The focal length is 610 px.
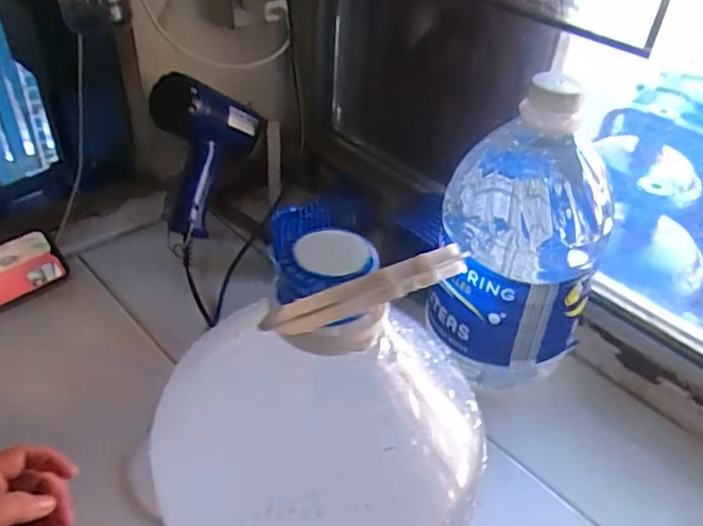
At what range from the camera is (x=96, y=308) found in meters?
0.75

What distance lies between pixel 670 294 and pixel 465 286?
595 millimetres

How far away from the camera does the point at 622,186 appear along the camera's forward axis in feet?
3.46

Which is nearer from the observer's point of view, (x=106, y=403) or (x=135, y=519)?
(x=135, y=519)

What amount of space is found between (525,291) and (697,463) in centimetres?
28.9

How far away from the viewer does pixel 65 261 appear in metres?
0.77

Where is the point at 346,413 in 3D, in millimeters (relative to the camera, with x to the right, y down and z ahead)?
(-2, 60, 244)

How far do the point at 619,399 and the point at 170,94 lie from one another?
2.066 feet

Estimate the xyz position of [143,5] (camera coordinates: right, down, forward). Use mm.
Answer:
(-210, -261, 614)

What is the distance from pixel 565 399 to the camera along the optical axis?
0.71 m

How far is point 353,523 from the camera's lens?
24.6 centimetres

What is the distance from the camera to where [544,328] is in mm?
620

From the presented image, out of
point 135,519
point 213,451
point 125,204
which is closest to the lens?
point 213,451

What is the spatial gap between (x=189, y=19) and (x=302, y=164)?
9.91 inches

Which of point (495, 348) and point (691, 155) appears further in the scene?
point (691, 155)

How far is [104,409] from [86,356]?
0.09 m

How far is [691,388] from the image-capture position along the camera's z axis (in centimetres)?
66.9

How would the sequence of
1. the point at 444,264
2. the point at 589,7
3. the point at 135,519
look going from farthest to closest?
the point at 589,7, the point at 135,519, the point at 444,264

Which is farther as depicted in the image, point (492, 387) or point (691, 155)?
point (691, 155)

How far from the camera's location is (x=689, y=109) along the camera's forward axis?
2.02 m

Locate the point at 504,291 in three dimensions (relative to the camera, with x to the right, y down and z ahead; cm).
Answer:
(14.9, 2.7, 58.8)

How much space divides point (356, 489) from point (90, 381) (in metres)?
0.54

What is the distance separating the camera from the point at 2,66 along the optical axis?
1.59m
